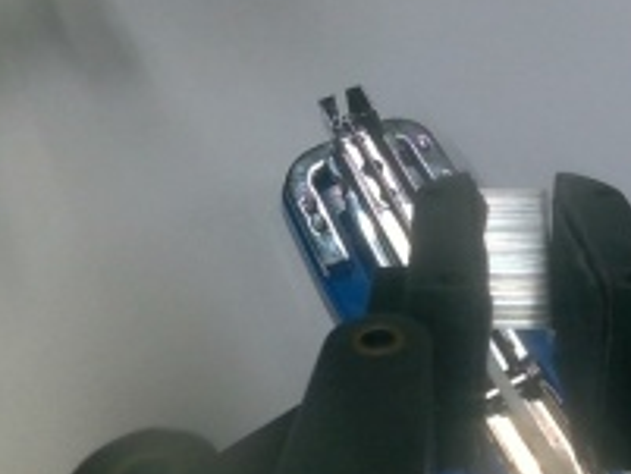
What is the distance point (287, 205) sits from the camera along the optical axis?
0.770ft

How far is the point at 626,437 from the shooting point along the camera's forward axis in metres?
0.074

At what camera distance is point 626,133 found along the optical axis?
23.4 cm

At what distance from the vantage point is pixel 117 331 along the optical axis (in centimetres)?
23.4

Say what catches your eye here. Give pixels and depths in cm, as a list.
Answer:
- open stapler (359, 196): 20.8 cm

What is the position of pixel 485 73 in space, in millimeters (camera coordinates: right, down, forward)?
(68, -65, 263)

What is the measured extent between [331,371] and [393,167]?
5.72 inches

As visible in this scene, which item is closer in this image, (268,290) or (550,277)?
(550,277)

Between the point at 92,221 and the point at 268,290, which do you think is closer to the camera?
the point at 268,290

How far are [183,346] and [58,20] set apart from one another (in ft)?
0.601

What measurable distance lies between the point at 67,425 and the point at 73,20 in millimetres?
190

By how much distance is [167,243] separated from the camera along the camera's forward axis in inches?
9.79

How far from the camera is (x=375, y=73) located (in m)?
0.274

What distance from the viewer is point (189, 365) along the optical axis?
222mm

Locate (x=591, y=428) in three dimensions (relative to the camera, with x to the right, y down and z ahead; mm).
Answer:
(32, 22, 76)

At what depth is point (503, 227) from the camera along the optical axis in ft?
0.305

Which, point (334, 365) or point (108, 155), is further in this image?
point (108, 155)

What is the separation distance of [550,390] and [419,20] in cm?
18.2
